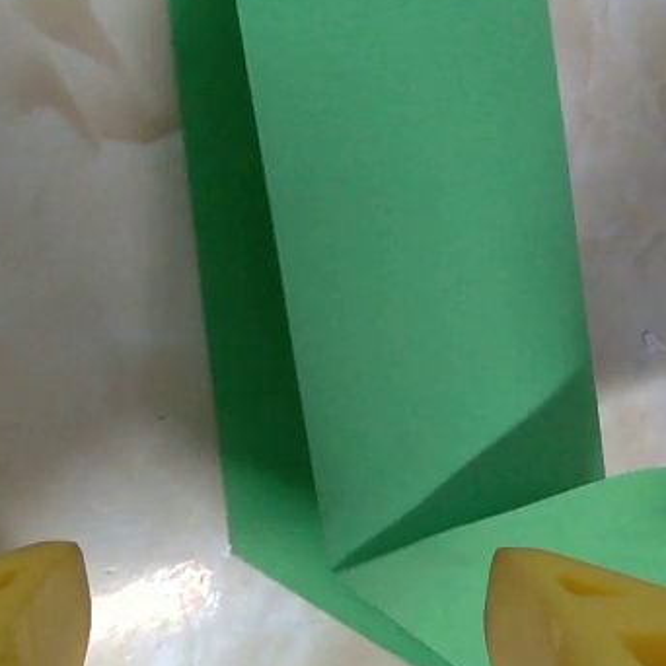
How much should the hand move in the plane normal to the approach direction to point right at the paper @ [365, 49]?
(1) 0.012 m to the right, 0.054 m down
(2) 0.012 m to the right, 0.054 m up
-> 2
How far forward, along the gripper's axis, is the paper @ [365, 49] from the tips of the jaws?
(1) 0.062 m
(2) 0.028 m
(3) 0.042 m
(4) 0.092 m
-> 1
